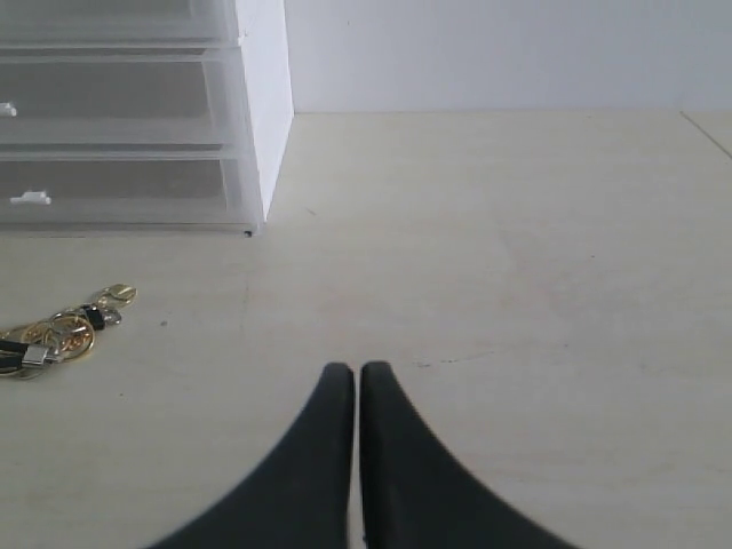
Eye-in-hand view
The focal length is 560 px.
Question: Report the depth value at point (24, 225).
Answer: 0.465 m

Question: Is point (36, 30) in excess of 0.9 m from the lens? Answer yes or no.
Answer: No

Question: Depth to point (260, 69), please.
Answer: 0.455 m

